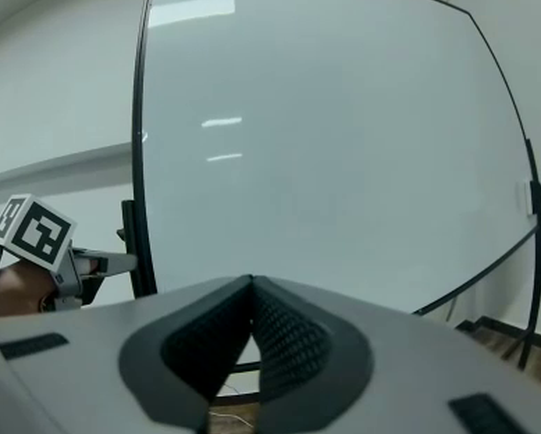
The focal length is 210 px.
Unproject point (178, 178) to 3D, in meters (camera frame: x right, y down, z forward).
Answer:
(-0.143, -0.056, 0.305)

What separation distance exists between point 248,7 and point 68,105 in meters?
1.094

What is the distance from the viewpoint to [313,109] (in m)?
0.326

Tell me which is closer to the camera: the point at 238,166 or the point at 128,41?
the point at 238,166

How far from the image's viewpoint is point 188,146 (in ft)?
0.992

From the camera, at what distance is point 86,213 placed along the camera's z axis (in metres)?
0.895

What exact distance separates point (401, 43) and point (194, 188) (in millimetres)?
576

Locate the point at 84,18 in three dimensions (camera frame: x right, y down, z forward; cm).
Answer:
(-119.2, -118.5, 64.8)

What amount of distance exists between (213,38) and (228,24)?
4.7 centimetres

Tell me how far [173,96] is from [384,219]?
16.79 inches

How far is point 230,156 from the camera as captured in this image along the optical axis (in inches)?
12.29

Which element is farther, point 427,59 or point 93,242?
point 93,242

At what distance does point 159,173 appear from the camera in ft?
0.982

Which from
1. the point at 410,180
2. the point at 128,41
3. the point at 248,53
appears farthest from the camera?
the point at 128,41

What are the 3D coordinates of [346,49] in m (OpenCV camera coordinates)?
(0.163, -0.327, 0.325)

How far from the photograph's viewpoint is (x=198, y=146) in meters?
0.304

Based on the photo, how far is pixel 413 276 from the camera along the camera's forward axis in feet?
1.242

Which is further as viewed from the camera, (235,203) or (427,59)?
(427,59)

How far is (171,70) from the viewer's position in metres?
0.283

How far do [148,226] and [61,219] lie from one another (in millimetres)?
127

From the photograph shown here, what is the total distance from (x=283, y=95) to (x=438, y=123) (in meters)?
0.369

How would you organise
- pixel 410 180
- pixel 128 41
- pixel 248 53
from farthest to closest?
pixel 128 41
pixel 410 180
pixel 248 53

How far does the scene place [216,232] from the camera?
32.0 centimetres
